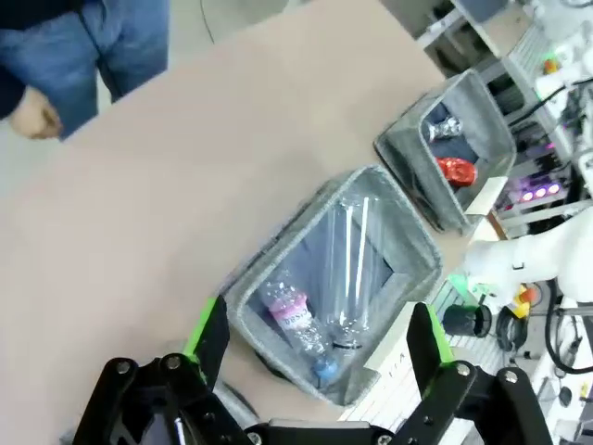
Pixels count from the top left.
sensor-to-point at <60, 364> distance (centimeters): 35.0
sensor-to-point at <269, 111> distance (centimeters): 51.1
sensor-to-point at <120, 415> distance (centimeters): 7.4
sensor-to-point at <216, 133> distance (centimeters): 47.7
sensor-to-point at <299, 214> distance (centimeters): 46.1
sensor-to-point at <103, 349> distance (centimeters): 37.8
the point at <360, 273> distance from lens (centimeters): 52.0
